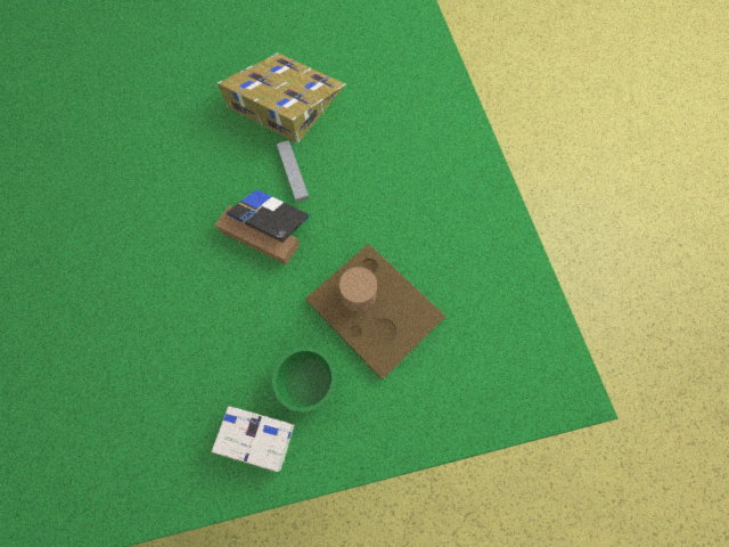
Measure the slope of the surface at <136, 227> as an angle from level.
0°
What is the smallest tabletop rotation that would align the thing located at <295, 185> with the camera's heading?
20°
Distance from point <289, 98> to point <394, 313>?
379 millimeters
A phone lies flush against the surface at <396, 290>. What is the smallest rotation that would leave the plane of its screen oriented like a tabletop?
0°
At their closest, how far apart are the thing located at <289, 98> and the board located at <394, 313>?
215 millimeters
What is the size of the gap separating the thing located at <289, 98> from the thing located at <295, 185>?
9 millimeters
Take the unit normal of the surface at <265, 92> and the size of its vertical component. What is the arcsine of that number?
71°
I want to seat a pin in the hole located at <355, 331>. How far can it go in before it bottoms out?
5 millimeters
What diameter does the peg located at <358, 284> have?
48 millimeters
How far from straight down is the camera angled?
22°
